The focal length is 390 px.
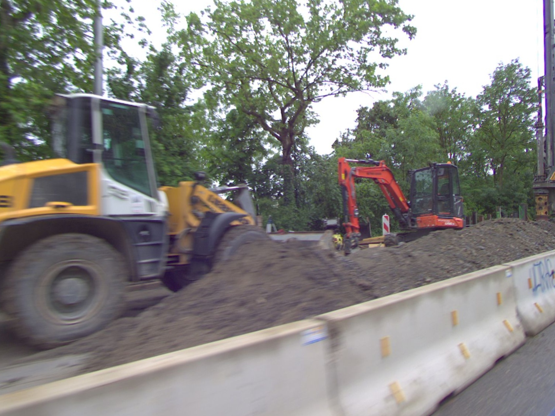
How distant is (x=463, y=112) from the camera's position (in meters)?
33.8

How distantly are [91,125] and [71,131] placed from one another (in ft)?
1.02

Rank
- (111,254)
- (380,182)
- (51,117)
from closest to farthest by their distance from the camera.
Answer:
1. (111,254)
2. (51,117)
3. (380,182)

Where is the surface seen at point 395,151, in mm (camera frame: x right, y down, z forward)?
(6533, -3033, 21524)

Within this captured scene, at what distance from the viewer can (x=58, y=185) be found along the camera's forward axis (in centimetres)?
519

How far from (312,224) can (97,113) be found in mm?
15026

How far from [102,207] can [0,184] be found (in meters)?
1.16

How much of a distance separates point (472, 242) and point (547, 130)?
2971 centimetres

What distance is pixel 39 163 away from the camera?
4783 mm

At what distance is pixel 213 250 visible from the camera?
5.88 meters

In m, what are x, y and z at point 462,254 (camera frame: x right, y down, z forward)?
(2.76, 0.67, 5.84)

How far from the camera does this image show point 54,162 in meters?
4.89

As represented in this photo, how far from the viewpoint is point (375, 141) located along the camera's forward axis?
23422 millimetres

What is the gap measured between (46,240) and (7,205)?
661mm

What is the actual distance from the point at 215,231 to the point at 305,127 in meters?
13.3

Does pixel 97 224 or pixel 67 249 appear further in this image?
pixel 97 224

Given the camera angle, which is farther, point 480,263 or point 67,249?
point 480,263

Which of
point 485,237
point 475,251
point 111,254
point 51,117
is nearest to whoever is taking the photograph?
point 111,254

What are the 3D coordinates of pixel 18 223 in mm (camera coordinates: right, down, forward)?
(-2859, 166, 4181)

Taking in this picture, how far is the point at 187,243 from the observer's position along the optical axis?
6.27 m

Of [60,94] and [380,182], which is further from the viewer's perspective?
[380,182]

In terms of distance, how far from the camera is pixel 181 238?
6182 millimetres

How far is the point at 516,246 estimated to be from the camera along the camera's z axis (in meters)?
7.32
